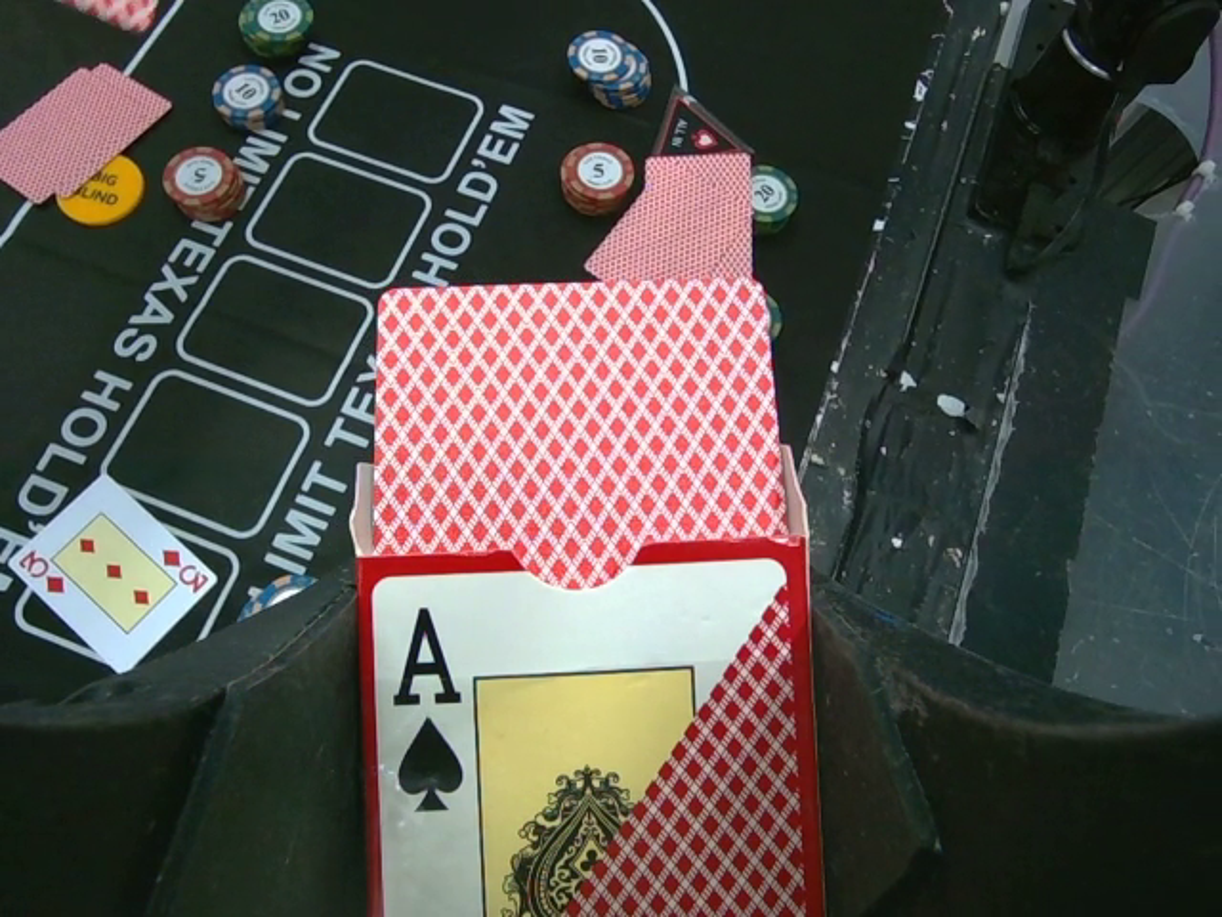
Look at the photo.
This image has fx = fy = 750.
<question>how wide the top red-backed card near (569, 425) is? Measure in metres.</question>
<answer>approx. 0.061 m</answer>
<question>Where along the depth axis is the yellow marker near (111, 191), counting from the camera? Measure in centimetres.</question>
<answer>approx. 43.9 cm</answer>
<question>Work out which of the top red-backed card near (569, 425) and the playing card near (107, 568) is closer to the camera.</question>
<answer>the top red-backed card</answer>
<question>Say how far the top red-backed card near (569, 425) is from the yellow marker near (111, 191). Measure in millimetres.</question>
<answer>approx. 459 mm</answer>
